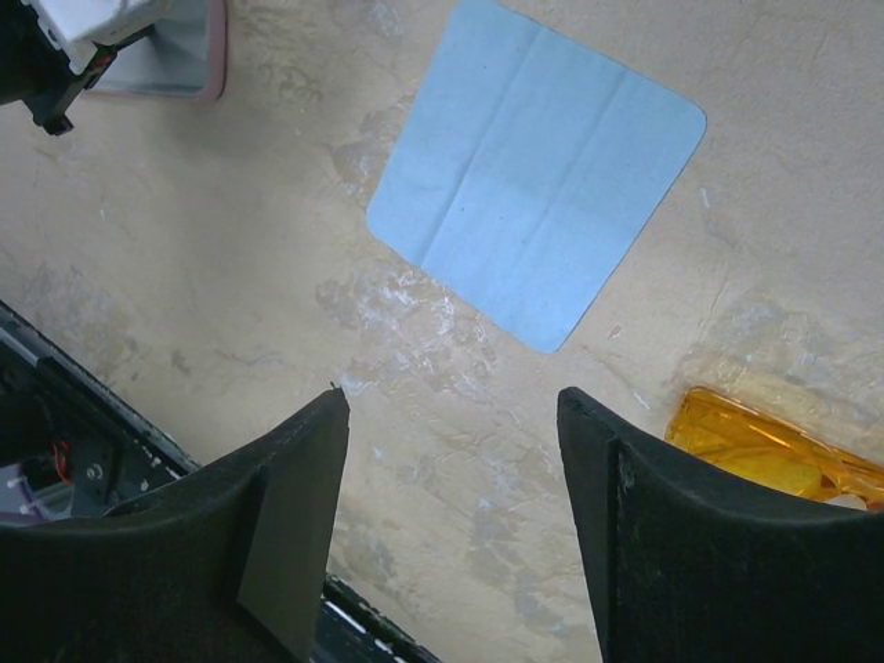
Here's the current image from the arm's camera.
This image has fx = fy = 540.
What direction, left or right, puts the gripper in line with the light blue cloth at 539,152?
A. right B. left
A
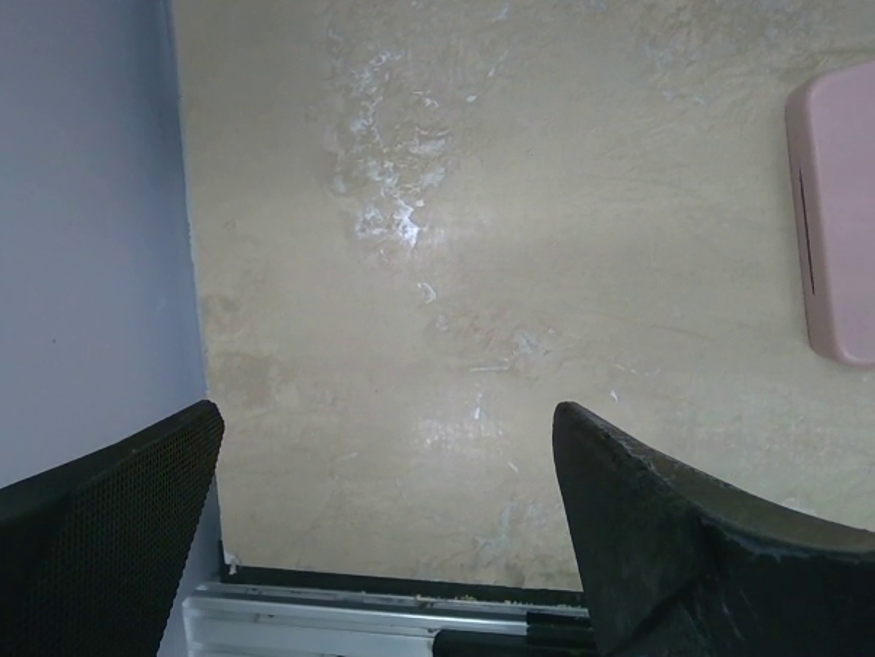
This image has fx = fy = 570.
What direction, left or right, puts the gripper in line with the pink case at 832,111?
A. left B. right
B
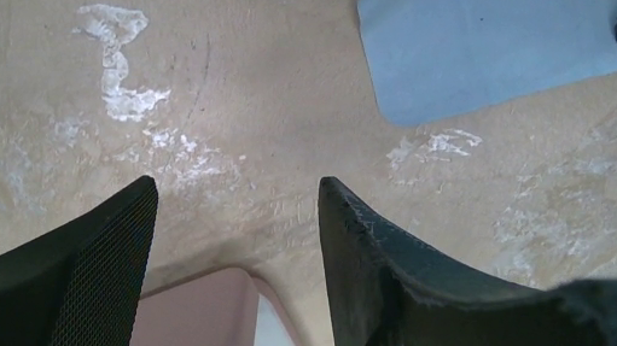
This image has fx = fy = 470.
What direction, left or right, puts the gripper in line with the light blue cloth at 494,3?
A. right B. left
A
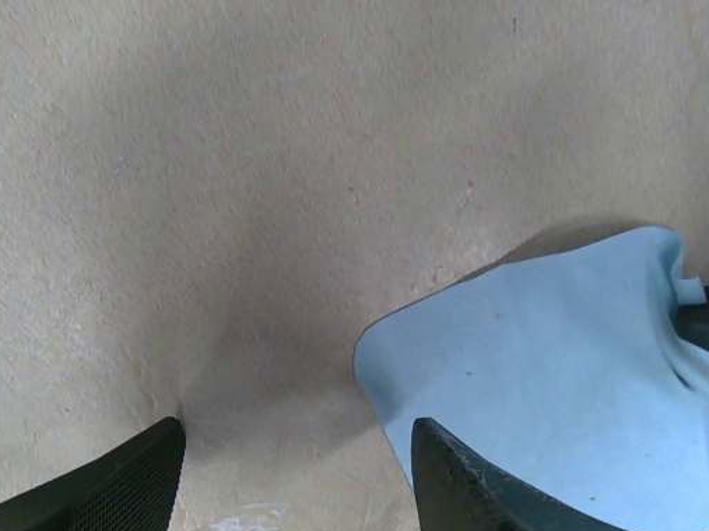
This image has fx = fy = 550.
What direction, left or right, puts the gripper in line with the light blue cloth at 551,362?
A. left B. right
B
